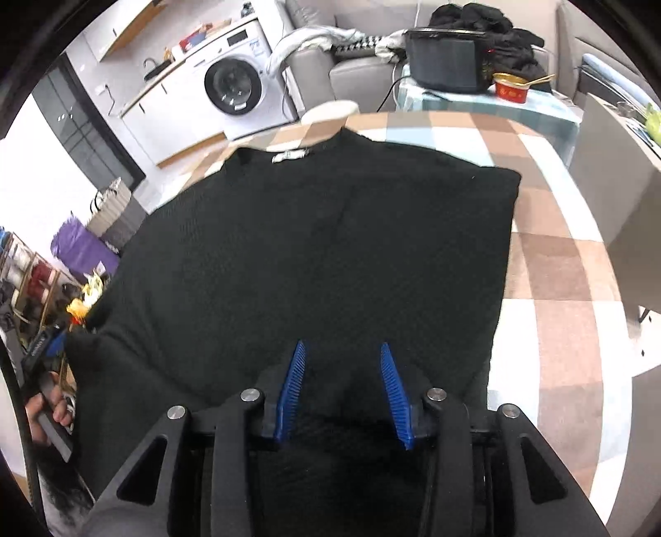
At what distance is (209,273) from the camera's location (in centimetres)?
24.2

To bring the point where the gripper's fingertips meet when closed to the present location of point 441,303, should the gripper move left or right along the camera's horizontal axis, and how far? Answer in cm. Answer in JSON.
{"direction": "right", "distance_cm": 6.9}

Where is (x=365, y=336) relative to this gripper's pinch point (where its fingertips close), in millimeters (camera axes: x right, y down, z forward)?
(15, 0, 43)

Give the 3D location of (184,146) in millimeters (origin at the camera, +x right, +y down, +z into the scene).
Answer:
(-1548, -1360, 1873)

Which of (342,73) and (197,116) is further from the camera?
(197,116)

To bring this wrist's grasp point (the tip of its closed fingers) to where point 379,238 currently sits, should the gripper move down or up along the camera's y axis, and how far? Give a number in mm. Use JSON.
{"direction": "up", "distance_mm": 75}

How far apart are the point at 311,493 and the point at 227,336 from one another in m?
0.142

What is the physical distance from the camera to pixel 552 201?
0.198 m

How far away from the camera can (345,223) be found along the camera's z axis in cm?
22.7

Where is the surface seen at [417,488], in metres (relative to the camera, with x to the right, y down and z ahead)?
(0.046, 0.123, 0.111)

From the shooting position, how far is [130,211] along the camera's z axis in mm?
1084

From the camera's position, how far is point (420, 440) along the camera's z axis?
0.063m

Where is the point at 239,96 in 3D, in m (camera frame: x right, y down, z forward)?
(-0.741, -1.363, 1.365)

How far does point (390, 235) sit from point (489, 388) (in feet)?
0.470

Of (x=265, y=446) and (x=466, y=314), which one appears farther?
(x=466, y=314)

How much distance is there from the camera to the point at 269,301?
8.14 inches

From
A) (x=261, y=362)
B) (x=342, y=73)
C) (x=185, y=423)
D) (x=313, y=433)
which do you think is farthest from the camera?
(x=342, y=73)

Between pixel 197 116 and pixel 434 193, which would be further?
pixel 197 116

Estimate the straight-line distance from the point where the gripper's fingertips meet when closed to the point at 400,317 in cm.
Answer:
6.0

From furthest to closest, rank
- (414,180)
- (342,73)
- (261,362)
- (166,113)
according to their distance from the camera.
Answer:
(166,113), (342,73), (414,180), (261,362)

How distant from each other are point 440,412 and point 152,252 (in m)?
0.391

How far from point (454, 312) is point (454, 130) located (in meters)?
0.291

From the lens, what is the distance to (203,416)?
0.070m

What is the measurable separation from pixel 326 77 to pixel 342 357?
1.536 meters

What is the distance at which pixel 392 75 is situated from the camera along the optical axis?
1002 mm

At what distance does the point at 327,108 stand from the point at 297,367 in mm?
1393

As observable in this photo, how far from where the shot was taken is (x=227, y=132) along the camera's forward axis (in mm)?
1696
